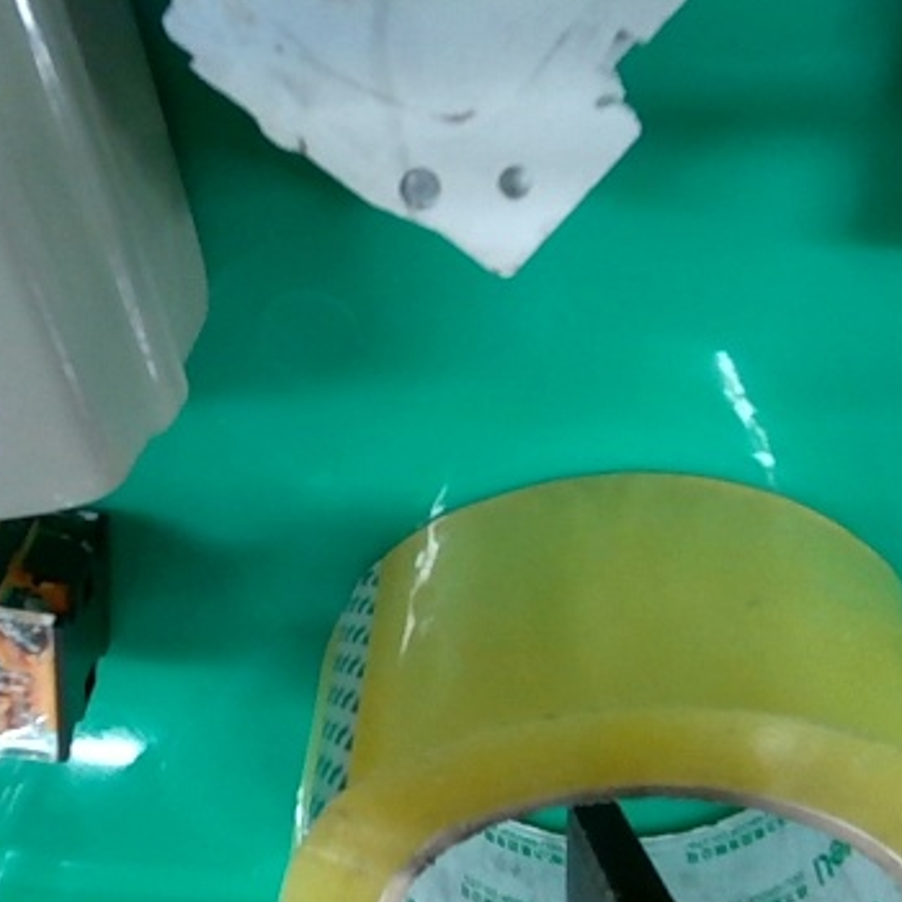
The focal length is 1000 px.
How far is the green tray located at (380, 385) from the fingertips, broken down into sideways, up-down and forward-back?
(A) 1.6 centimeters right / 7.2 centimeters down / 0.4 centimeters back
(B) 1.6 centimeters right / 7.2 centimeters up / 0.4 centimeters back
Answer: B
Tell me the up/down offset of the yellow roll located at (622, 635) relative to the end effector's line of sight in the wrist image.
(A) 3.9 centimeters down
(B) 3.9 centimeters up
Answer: B
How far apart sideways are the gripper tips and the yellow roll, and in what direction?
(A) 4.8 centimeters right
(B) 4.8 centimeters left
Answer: A
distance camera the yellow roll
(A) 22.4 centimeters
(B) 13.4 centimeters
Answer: B
